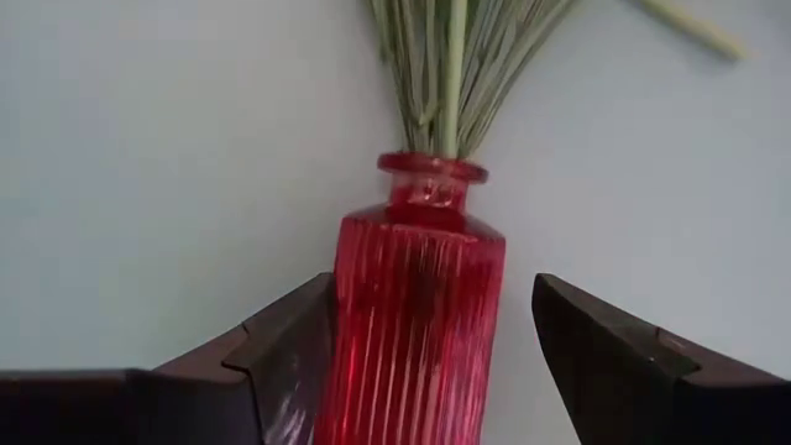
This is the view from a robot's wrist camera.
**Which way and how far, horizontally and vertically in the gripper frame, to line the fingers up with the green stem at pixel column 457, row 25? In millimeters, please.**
Right 6 millimeters, up 69 millimeters.

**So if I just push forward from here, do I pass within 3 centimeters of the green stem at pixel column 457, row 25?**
Nope.

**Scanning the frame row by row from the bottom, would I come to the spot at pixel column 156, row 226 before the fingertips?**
Nope.

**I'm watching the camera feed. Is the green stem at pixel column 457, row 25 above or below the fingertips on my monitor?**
Above.

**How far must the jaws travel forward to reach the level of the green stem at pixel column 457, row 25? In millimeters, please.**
30 millimeters.

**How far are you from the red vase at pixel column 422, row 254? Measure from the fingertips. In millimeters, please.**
16 millimeters.

